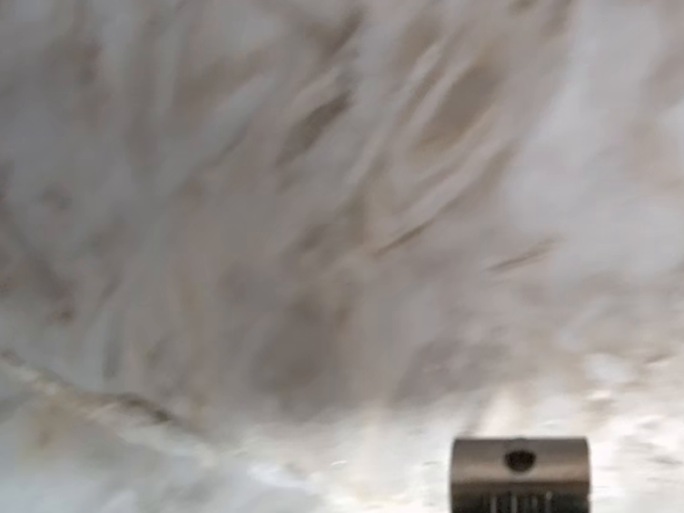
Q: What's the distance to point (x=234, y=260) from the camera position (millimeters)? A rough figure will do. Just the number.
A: 148
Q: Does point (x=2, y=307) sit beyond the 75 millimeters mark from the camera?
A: yes
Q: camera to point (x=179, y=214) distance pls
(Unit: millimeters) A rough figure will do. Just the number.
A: 148
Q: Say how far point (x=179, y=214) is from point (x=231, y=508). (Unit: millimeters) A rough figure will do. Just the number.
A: 64
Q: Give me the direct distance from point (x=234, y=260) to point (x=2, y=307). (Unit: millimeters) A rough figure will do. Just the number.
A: 47
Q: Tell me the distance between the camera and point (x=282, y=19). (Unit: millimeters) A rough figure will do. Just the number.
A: 141
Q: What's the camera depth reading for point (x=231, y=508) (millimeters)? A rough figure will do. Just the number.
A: 154
